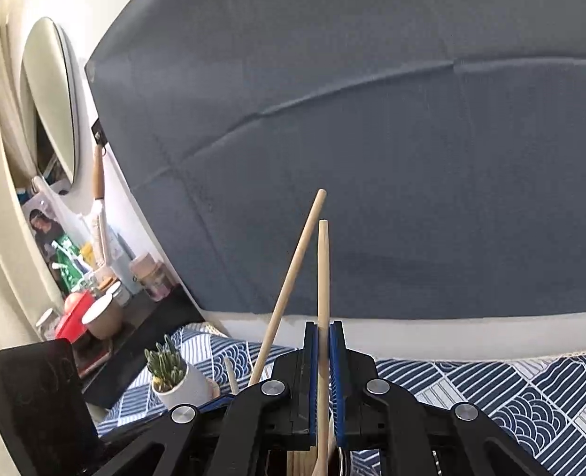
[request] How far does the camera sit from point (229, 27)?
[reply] Point (229, 27) has a depth from the camera of 263 millimetres.
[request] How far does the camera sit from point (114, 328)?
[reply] Point (114, 328) has a depth from the camera of 520 millimetres.
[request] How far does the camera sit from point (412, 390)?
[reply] Point (412, 390) has a depth from the camera of 276 millimetres.
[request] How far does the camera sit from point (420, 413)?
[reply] Point (420, 413) has a depth from the camera of 58 millimetres.
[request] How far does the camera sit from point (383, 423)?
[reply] Point (383, 423) has a depth from the camera of 62 millimetres.
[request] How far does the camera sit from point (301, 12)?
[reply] Point (301, 12) has a depth from the camera of 225 millimetres.
